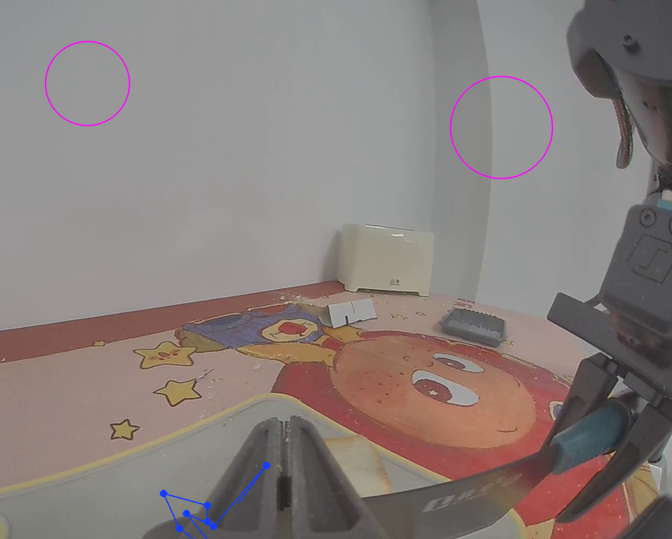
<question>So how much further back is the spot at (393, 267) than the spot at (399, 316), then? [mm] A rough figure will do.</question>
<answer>180mm</answer>
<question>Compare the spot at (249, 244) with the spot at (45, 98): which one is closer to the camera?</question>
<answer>the spot at (45, 98)</answer>
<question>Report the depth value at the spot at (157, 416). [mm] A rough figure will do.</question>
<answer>152mm</answer>
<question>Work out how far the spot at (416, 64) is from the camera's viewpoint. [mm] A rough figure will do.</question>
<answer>1089mm</answer>
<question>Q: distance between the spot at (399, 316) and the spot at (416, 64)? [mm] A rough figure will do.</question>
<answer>1186mm</answer>
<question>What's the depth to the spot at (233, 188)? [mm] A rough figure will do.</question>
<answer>461mm</answer>
